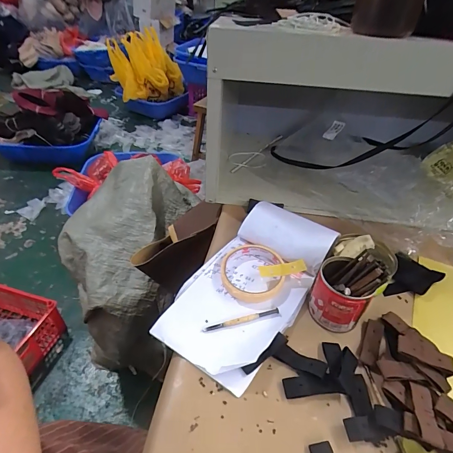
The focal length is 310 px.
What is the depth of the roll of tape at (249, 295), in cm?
42.4
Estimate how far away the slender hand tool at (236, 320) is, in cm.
37.8
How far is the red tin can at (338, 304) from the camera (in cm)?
38.1
